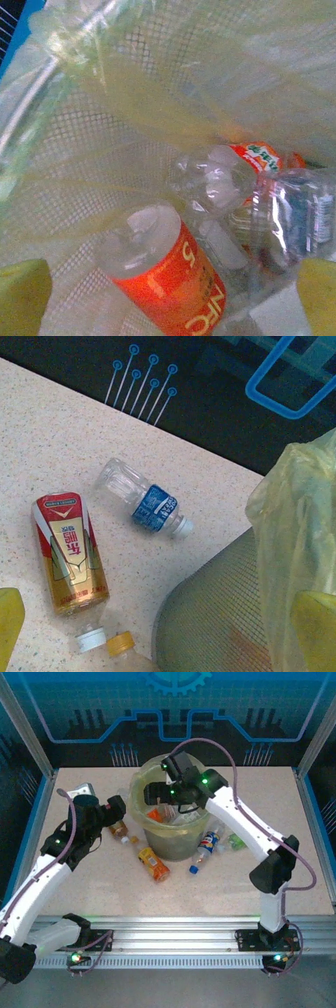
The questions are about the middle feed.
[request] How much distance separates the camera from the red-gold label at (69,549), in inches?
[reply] 11.9 inches.
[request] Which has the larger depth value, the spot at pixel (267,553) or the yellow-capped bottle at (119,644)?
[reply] The yellow-capped bottle at (119,644).
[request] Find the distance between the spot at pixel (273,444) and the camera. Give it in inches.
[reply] 22.9 inches.
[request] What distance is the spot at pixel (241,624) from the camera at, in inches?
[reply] 8.1 inches.
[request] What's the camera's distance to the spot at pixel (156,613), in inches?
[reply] 14.8 inches.
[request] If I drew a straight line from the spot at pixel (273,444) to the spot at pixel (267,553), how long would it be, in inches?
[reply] 18.5 inches.
